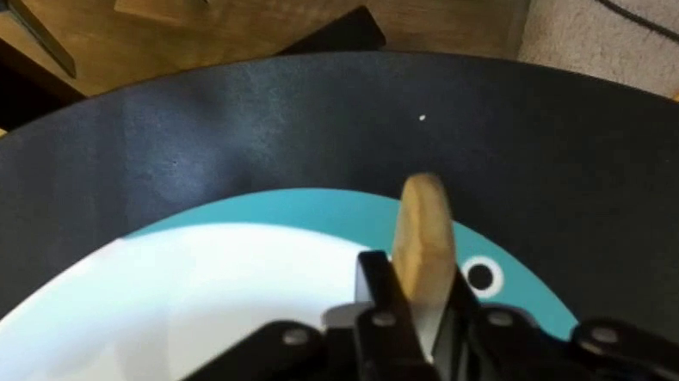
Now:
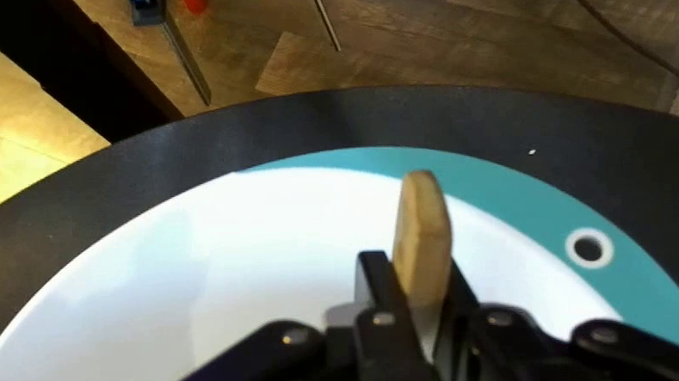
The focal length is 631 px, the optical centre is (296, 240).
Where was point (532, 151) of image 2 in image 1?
[422, 117]
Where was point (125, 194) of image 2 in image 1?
[4, 205]
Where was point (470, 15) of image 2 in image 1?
out of view
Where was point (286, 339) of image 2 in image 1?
on the gripper
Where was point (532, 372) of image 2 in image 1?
on the gripper
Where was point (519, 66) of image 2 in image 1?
out of view
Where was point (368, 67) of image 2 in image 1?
out of view
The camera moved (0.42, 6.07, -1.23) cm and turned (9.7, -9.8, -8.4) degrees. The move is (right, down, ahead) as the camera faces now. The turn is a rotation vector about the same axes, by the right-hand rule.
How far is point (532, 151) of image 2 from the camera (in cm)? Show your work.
Match in image 1: (422, 117)
Lens distortion: small
Corrected for the turn = (422, 117) rotated by (-9.7, 9.8, 8.4) degrees = (546, 250)
Shift in y = 250 - 151 = 99 px
Pixels from centre = 250 - 240 = 10 px
Depth = (focal length * move down - pixels from centre * move ahead) / shift = (631 * 6.07 - 10 * (-1.23)) / 99 = (3830.17 - (-12.3)) / 99 = 3842.47 / 99 = 38.8 cm
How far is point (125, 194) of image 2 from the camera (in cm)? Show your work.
Match in image 1: (4, 205)
Lens distortion: small
Corrected for the turn = (4, 205) rotated by (-9.7, 9.8, 8.4) degrees = (126, 279)
Shift in y = 279 - 194 = 85 px
Pixels from centre = 279 - 240 = 39 px
Depth = (focal length * move down - pixels from centre * move ahead) / shift = (631 * 6.07 - 39 * (-1.23)) / 85 = (3830.17 - (-47.97)) / 85 = 3878.14 / 85 = 45.6 cm
